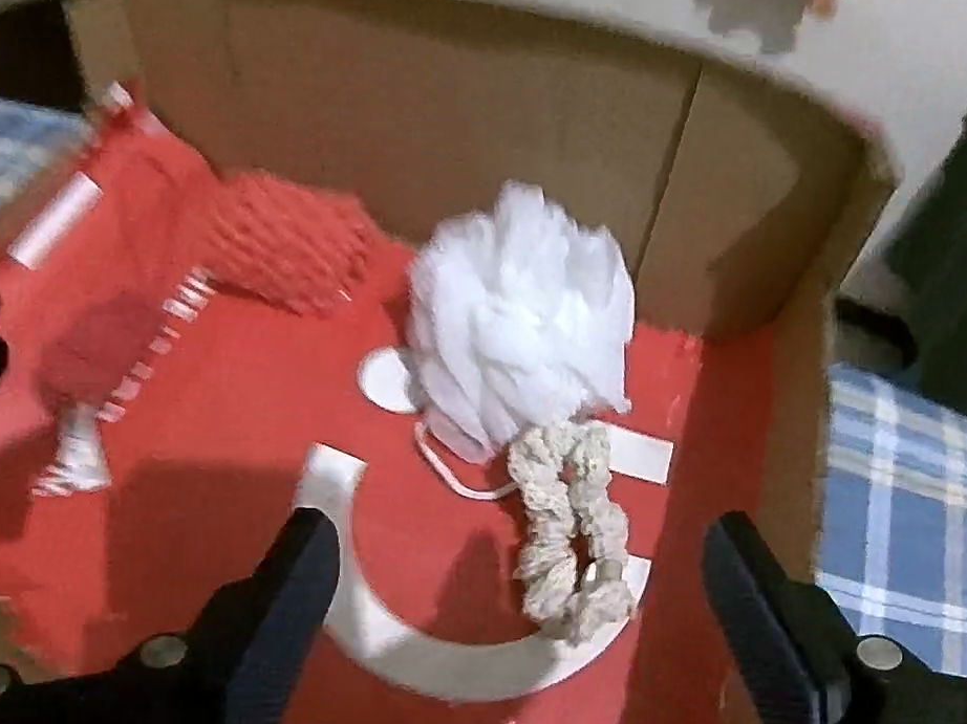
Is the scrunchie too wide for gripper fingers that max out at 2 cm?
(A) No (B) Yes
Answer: B
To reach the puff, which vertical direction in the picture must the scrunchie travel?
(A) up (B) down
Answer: A
